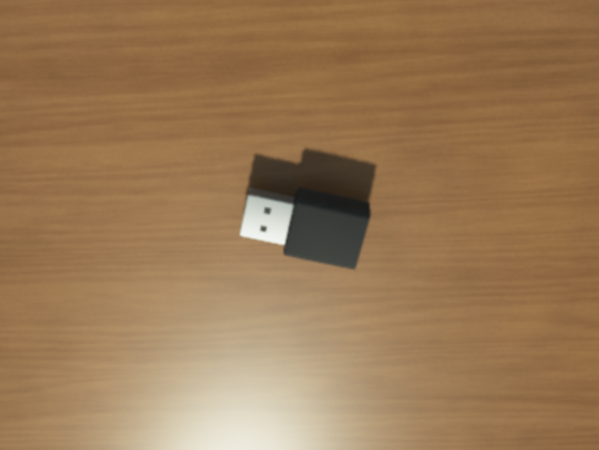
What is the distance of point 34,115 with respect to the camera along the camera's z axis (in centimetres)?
18.4

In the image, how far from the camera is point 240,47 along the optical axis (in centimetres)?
17.4

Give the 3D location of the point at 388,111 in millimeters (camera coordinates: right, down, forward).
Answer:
(22, -28, 179)

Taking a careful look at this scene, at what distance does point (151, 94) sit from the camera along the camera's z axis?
180 millimetres

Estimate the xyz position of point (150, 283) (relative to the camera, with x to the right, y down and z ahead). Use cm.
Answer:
(-4.1, 1.6, 20.5)

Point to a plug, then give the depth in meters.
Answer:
[309,224], 0.185 meters

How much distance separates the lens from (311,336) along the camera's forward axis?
0.211 m

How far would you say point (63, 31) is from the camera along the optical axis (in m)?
0.173

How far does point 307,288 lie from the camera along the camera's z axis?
0.204 meters

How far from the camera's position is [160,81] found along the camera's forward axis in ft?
0.585

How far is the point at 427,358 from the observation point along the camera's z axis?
21.3 cm
